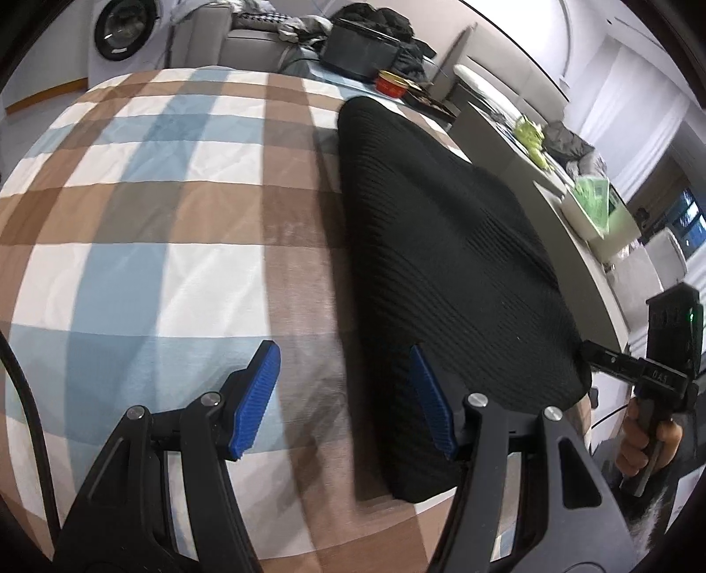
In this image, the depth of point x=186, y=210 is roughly 17.5cm.
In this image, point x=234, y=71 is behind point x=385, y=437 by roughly 23.5cm.
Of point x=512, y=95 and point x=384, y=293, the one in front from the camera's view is point x=384, y=293.
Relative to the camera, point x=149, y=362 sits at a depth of 11.4cm.
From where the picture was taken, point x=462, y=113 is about 91.6cm away.
